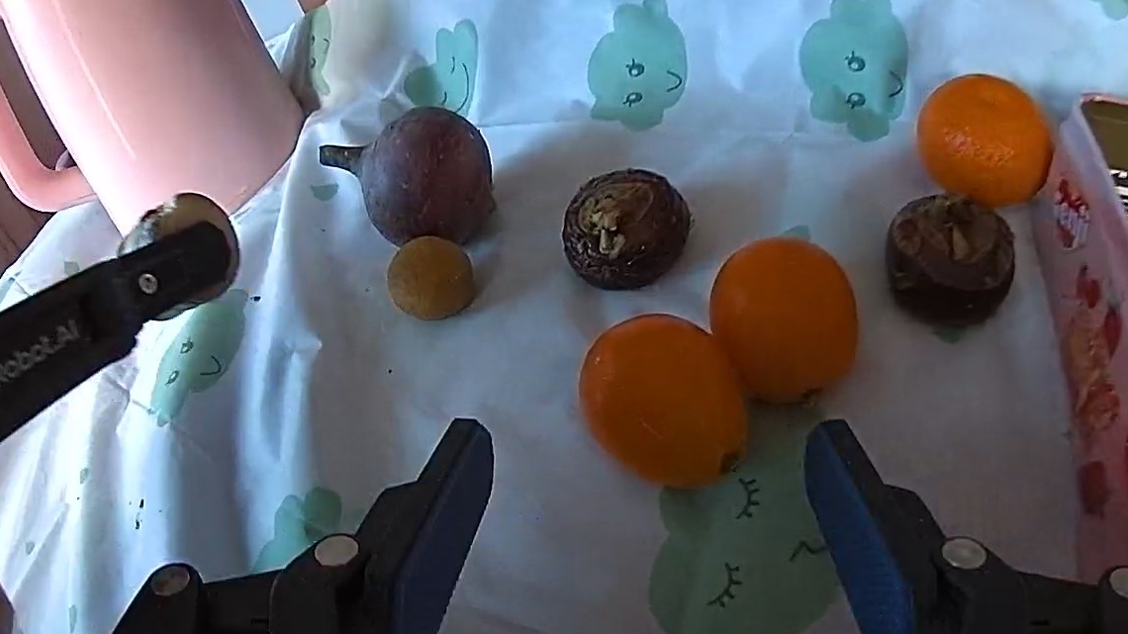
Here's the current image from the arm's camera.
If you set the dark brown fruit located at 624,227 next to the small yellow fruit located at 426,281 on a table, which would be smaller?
small yellow fruit
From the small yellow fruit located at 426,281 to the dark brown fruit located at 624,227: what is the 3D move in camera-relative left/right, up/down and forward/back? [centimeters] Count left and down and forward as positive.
-5.9, -1.5, -0.1
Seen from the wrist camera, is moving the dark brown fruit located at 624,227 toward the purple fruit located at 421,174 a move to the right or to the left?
left
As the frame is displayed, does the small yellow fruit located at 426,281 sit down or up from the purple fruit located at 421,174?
down
